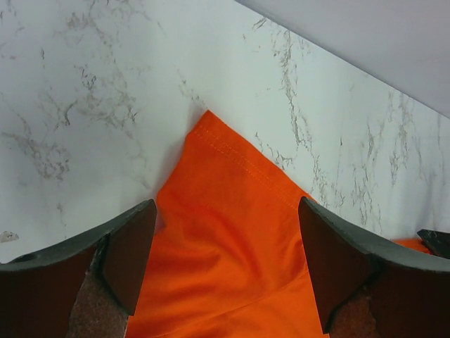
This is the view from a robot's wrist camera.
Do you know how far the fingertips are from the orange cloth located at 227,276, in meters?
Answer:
approx 0.090 meters
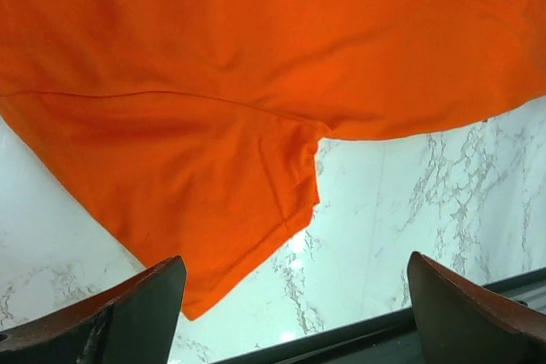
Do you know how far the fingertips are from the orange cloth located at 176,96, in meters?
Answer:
approx 0.161 meters
